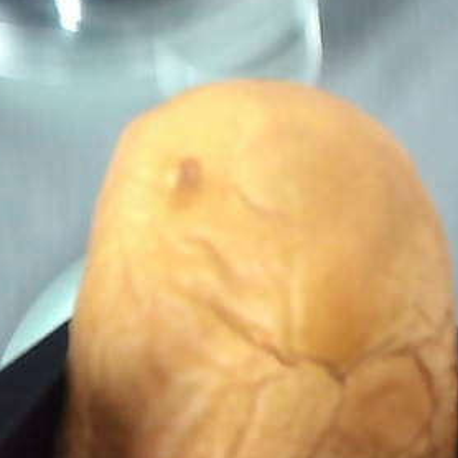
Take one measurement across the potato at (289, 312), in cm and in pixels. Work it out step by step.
Actual span ≈ 4.7 cm
Edge pixels: (74, 312), (455, 312)
Apparent span = 455 − 74 = 381 px
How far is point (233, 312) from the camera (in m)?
0.079
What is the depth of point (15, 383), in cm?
9.5
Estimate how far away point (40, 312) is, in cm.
39.9
